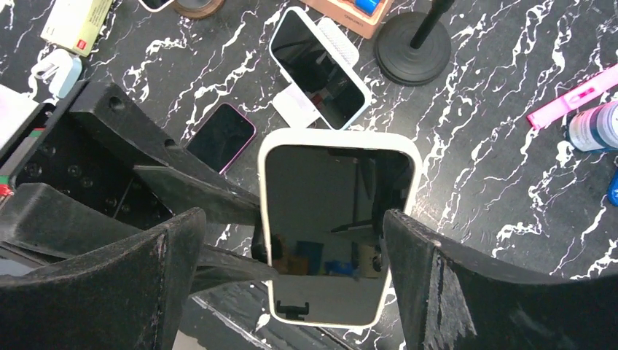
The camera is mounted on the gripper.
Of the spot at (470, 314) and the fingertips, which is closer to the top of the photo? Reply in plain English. The fingertips are nearer the top of the photo than the spot at (470, 314).
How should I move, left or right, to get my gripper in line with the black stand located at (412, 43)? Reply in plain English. To grasp the black stand located at (412, 43), the jaws have to slide right.
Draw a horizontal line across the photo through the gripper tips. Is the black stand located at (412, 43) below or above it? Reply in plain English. The black stand located at (412, 43) appears above the gripper tips in the photo.
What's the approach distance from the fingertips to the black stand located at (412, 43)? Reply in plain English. Along the gripper's pointing direction, the black stand located at (412, 43) lies ahead of the fingertips by 351 millimeters.
